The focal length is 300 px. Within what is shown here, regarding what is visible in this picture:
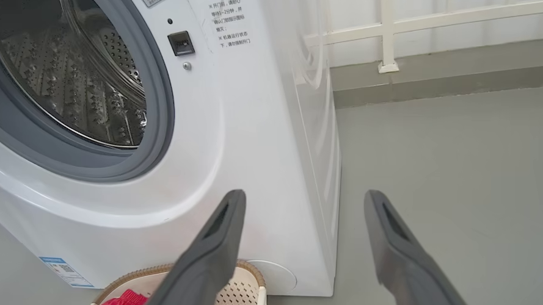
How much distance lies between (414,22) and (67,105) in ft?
3.72

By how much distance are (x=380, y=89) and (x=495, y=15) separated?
0.48 meters

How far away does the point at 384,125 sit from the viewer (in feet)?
3.30

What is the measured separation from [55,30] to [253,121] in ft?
2.07

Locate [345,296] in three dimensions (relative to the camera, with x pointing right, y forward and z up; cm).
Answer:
(13.9, 54.2, -27.5)

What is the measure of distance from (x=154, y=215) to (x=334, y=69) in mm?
1071

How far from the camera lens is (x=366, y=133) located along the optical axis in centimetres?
99.4

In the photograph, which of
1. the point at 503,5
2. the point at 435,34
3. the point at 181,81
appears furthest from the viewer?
the point at 435,34

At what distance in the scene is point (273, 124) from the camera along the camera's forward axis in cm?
33.7

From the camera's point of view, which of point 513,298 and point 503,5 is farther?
point 503,5

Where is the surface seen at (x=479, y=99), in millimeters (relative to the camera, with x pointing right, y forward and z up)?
(720, 1001, 188)

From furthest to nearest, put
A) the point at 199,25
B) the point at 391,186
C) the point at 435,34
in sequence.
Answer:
the point at 435,34
the point at 391,186
the point at 199,25

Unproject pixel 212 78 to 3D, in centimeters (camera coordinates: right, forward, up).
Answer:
(-6.4, 34.1, 7.9)

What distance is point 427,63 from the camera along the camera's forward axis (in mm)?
1175

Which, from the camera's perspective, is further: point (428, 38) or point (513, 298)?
point (428, 38)

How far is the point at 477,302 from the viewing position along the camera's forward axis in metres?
0.46

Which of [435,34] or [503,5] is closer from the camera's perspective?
[503,5]

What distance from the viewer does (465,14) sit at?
1062 millimetres

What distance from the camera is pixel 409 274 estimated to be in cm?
7.2

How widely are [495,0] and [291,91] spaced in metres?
1.15

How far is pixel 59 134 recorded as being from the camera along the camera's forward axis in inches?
21.14

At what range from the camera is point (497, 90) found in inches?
39.80

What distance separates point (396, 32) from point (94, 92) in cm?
102.6
